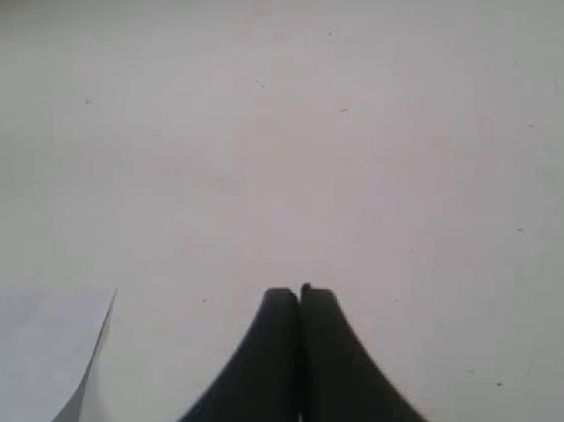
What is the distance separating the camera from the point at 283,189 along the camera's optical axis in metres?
0.330

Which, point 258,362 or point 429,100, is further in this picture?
point 429,100

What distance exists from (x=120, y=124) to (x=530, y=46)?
0.274 meters

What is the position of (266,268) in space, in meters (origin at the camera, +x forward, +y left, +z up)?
(0.294, 0.007, -0.027)

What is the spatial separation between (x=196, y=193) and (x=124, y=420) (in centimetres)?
12.3

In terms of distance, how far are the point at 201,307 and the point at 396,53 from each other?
9.06 inches

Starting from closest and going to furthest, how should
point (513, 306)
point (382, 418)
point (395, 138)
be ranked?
point (382, 418), point (513, 306), point (395, 138)

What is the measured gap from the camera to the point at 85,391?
25.9 centimetres

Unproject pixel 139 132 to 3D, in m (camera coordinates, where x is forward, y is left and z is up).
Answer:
(0.370, 0.085, 0.048)

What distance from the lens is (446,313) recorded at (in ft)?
0.893

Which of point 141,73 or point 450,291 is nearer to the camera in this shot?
point 450,291

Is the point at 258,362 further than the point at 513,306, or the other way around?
the point at 513,306

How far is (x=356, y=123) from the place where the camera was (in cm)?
36.5

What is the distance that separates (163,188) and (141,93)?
93 mm

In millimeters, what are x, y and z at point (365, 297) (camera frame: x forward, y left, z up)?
(280, -38, -39)

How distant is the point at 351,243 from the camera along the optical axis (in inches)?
11.89

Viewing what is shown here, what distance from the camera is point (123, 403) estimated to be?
25.5 centimetres

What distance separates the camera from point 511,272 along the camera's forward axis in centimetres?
28.5

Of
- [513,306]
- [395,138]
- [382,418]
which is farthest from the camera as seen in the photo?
[395,138]

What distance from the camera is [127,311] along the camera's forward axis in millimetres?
284

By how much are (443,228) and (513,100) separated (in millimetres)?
117

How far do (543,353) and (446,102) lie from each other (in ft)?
0.562

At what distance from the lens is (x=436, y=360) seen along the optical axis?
0.847ft
